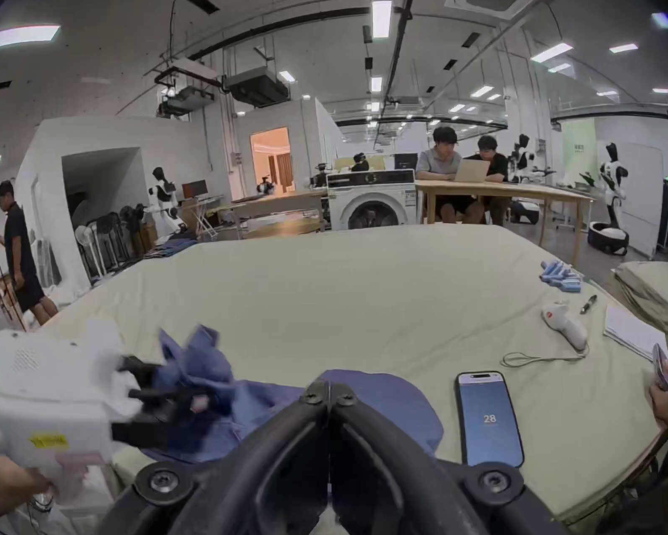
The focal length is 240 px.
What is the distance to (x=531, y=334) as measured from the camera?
323mm

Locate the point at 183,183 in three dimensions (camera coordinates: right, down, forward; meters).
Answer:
(-3.636, -2.076, 4.865)

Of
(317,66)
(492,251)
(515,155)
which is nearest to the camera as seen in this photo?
(492,251)

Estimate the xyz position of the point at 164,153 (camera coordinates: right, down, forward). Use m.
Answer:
(-3.892, -2.707, 4.238)

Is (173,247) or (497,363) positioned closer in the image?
(497,363)

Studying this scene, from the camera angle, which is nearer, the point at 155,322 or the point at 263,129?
the point at 155,322

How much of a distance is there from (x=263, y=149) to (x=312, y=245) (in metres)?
6.555

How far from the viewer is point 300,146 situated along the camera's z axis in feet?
19.429

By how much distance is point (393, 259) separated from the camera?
730mm

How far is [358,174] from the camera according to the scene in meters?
1.494

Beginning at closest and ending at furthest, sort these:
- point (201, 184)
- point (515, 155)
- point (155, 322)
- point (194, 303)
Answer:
point (155, 322)
point (194, 303)
point (515, 155)
point (201, 184)

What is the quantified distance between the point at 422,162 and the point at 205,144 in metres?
5.956

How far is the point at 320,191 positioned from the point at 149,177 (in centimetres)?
466.4

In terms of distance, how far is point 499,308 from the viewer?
41.4cm

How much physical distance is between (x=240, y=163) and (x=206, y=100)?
6.916 feet

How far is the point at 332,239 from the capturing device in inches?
40.51

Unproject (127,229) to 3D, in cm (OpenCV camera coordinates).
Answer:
(-418.1, -82.5, 363.7)

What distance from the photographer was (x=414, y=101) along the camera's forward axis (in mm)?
6742

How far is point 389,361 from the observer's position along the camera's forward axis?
335 mm

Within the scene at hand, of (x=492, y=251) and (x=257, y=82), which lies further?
(x=257, y=82)

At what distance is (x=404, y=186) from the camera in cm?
147.7

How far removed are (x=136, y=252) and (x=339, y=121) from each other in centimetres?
717.8

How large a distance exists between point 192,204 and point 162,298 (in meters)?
4.981
